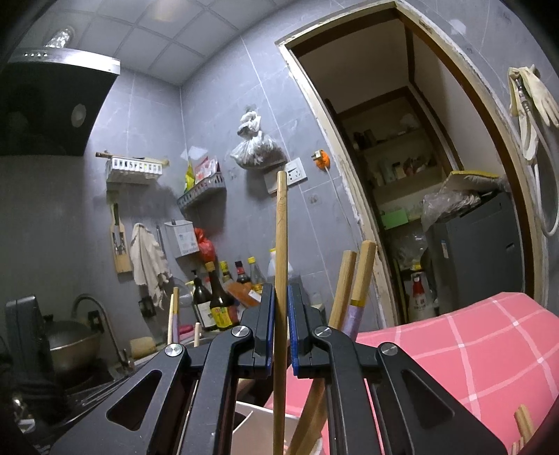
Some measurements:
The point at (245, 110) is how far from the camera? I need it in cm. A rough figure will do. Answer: 90
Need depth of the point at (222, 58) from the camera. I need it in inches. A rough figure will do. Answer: 39
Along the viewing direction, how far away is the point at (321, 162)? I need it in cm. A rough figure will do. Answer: 73
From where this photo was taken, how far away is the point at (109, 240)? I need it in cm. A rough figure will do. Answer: 65
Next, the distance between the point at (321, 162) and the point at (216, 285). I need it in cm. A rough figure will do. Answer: 60
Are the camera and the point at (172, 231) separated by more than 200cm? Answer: No.
